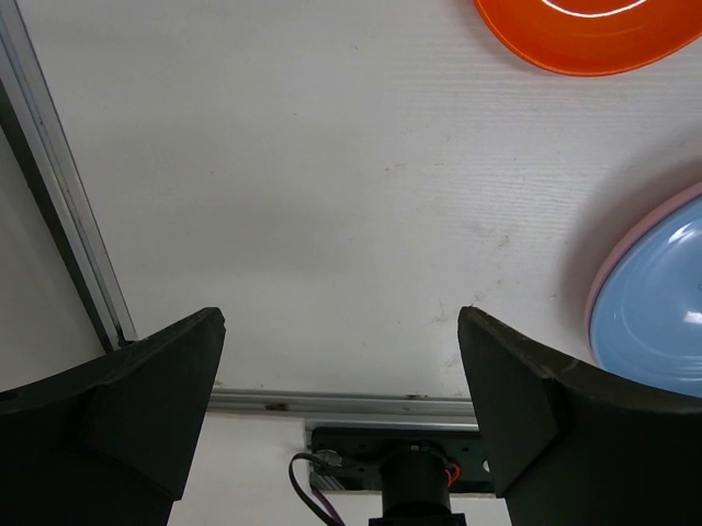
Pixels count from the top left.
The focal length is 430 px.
Q1. Say whether the blue plate at 647,312 is less than 16 cm from the pincer tips. Yes or no?
A1. no

Q2. What side-to-side motion aligns the claw with the orange plate at 568,37?
A2. It comes to 11.5 cm to the right.

Q3. How far does the arm still need to advance before the fingertips are even with the orange plate at 568,37?
A3. 14.5 cm in the pointing direction.

